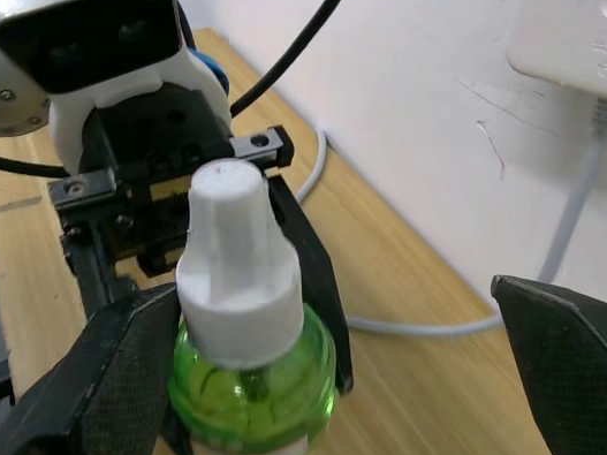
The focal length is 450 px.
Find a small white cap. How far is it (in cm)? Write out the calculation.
Location: (237, 273)
Edge pixels: (176, 269), (297, 259)
Apparent span = √((297 - 176)² + (269 - 259)²) = 121 px
True span ≈ 2.4 cm
Depth = focal length × true span / apparent span = 450 × 2.4 / 121 = 8.9 cm
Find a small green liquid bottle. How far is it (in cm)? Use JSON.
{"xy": [258, 417], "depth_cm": 10.4}
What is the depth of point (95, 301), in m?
0.135
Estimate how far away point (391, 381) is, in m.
0.295
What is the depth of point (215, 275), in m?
0.087
